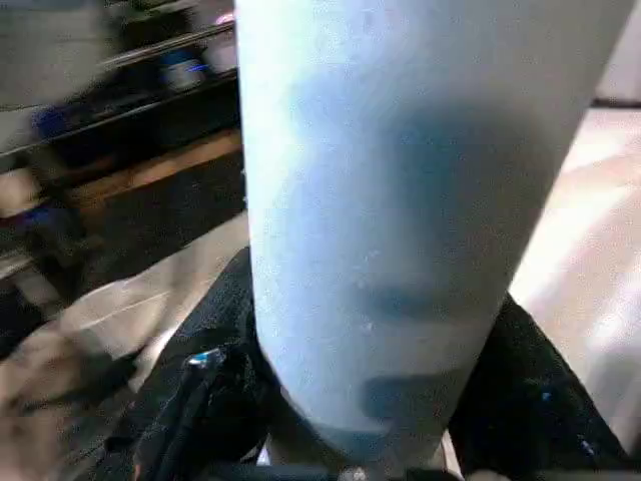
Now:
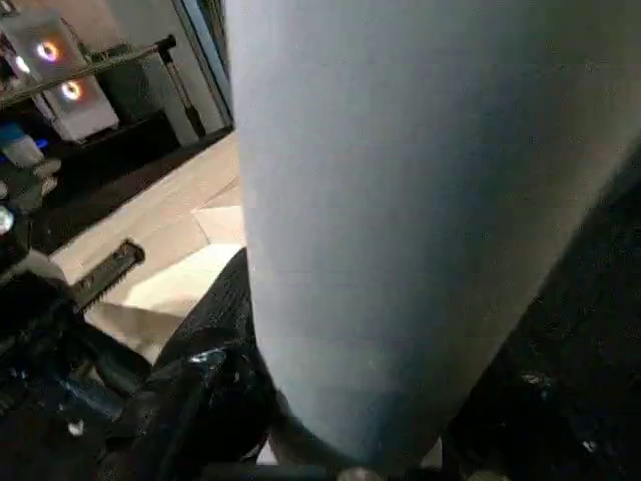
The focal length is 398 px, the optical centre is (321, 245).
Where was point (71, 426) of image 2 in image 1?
out of view
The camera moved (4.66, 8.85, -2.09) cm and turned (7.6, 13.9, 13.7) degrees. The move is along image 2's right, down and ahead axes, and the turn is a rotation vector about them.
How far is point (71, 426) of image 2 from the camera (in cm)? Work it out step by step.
Same point in image 1: out of view, so can't triangulate
Depth: about 18.2 cm
